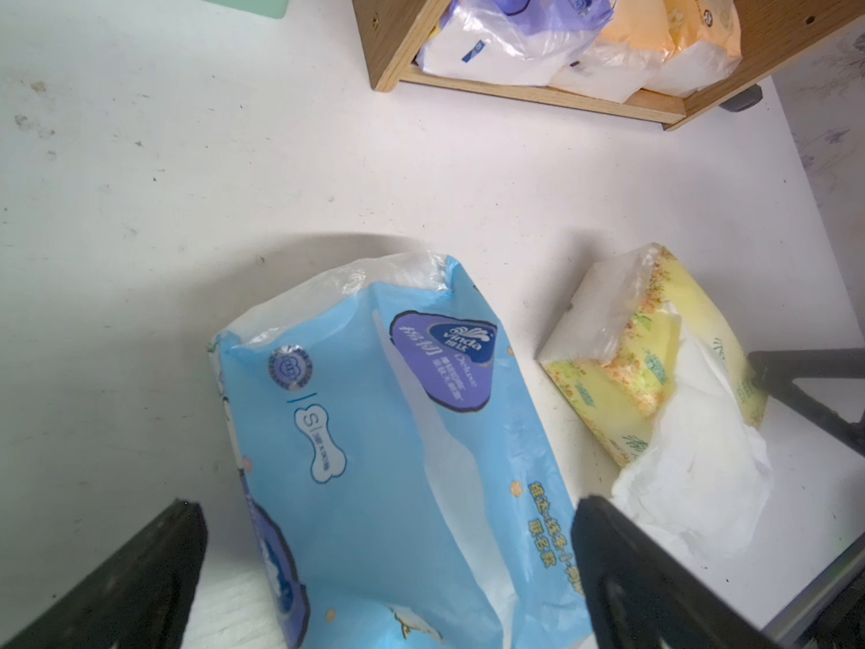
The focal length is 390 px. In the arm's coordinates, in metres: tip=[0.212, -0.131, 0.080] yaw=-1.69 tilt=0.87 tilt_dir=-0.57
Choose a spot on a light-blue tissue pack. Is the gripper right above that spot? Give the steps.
Light-blue tissue pack: pixel (408, 499)
Spot straight below the gripper: (354, 499)
Error right in the picture ≈ 0.016 m
Error up in the picture ≈ -0.001 m
Picture right, in the arm's axes = (cos(yaw), sin(yaw)) = (cos(-1.69), sin(-1.69)) = (-0.119, -0.993)
Picture up, in the arm's axes = (-sin(yaw), cos(yaw)) = (0.993, -0.119)
Move = error right × picture right + error up × picture up = 0.016 × (-0.119, -0.993) + (-0.001) × (0.993, -0.119) = (-0.003, -0.016) m
Target = tip + move = (0.212, -0.131) + (-0.003, -0.016) = (0.209, -0.147) m
Distance to move = √((-0.003)² + (-0.016)²) = 0.016 m
Lined up (within 0.02 m)? 0.016 < 0.02, so yes
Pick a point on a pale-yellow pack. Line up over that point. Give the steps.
Pale-yellow pack: pixel (609, 351)
Spot straight below the gripper: (354, 499)
Error right in the picture ≈ 0.139 m
Error up in the picture ≈ 0.051 m
Picture right, in the arm's axes = (cos(yaw), sin(yaw)) = (cos(-1.69), sin(-1.69)) = (-0.119, -0.993)
Picture up, in the arm's axes = (-sin(yaw), cos(yaw)) = (0.993, -0.119)
Move = error right × picture right + error up × picture up = 0.139 × (-0.119, -0.993) + 0.051 × (0.993, -0.119) = (0.034, -0.144) m
Target = tip + move = (0.212, -0.131) + (0.034, -0.144) = (0.246, -0.275) m
Distance to move = √(0.034² + (-0.144)²) = 0.148 m
Lined up before moving (within 0.02 m)? 0.148 ≥ 0.02, so no
